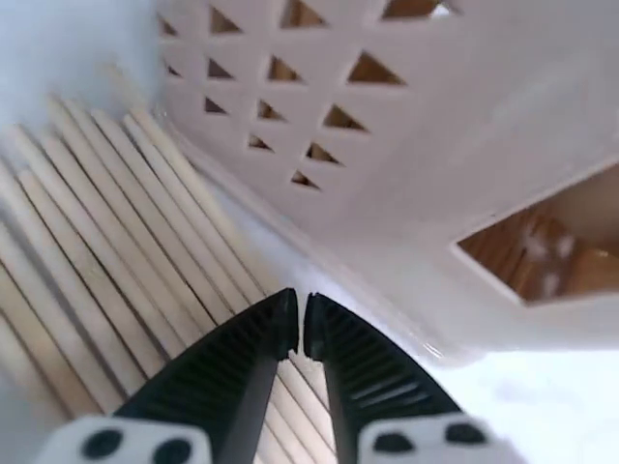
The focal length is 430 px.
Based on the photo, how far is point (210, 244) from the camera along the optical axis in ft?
0.47

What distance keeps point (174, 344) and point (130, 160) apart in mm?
62

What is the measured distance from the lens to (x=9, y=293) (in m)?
0.12

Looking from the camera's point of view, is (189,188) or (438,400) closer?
(438,400)

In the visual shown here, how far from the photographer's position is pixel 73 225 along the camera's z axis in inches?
5.37

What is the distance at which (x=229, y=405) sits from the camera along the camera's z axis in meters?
0.09

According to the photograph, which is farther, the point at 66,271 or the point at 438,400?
the point at 66,271

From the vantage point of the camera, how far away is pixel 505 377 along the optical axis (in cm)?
16.1

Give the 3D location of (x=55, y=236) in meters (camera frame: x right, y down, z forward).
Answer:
(-0.080, 0.001, 0.133)

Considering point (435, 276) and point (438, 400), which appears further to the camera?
point (435, 276)

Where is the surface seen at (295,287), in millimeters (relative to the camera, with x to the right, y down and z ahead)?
(-8, 19, 150)

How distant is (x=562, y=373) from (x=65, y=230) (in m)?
0.18

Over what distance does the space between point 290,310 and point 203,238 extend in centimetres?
4.0

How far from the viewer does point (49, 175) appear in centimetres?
13.8

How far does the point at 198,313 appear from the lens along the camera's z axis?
0.450 ft

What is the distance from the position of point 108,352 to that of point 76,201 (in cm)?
4.8

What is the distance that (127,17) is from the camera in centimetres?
16.3

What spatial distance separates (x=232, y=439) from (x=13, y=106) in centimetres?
12.6

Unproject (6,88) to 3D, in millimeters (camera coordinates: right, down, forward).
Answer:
(-101, -46, 139)

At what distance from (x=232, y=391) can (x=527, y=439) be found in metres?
0.12

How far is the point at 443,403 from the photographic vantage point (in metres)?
0.09
